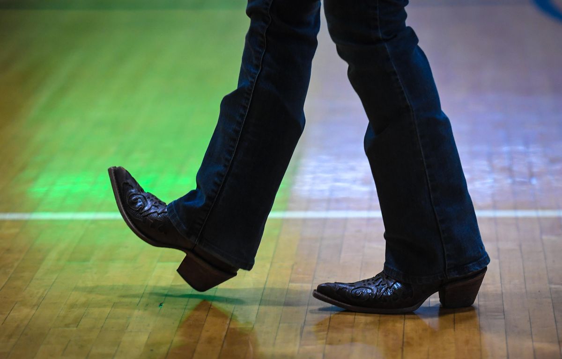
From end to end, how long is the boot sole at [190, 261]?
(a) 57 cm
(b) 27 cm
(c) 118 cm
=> (b) 27 cm
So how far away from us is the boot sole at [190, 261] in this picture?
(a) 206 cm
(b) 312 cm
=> (a) 206 cm
